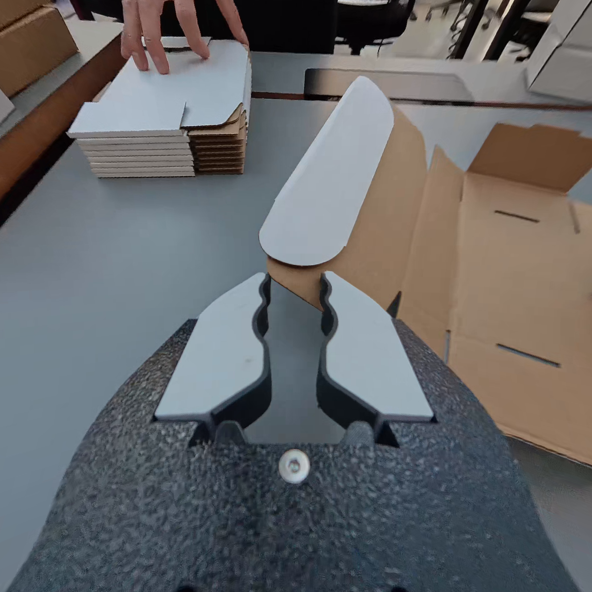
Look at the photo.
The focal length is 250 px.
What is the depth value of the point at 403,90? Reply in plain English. The distance from the camera to the point at 403,90 is 381 millimeters.
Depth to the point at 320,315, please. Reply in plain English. The range from the camera to the point at 320,315 is 190 millimeters.
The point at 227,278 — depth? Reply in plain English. The estimated depth of the point at 227,278 from the camera is 205 millimeters.
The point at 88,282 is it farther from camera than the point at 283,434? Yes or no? yes
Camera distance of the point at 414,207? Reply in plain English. In camera coordinates, the point at 414,207 has a depth of 199 millimeters.
